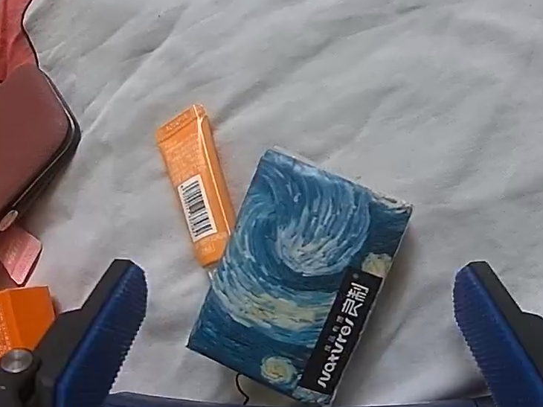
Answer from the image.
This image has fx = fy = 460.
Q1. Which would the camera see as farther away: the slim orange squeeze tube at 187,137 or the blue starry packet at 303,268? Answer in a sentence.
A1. Comparing the blue starry packet at 303,268 and the slim orange squeeze tube at 187,137, the more distant object is the slim orange squeeze tube.

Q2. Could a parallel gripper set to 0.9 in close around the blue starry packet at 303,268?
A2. nope

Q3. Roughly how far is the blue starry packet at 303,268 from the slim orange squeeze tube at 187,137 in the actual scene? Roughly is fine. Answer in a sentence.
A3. The estimated distance from the slim orange squeeze tube at 187,137 to the blue starry packet at 303,268 is 3 in.

